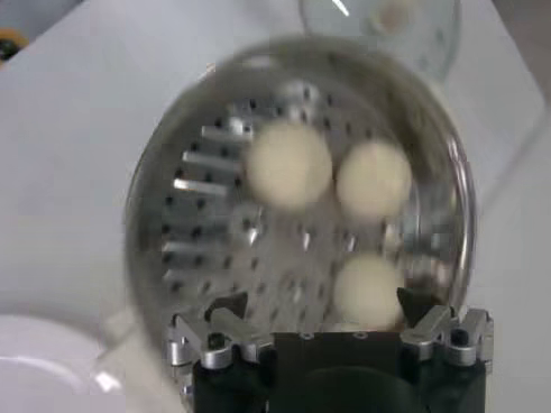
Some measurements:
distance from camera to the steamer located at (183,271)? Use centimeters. approximately 31.0 cm
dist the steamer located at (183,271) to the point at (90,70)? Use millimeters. approximately 260 mm
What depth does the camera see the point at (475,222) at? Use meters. approximately 0.330 m
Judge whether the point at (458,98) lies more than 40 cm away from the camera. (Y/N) Y
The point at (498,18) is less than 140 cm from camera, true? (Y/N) Y
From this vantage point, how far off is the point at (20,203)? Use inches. approximately 15.8 in
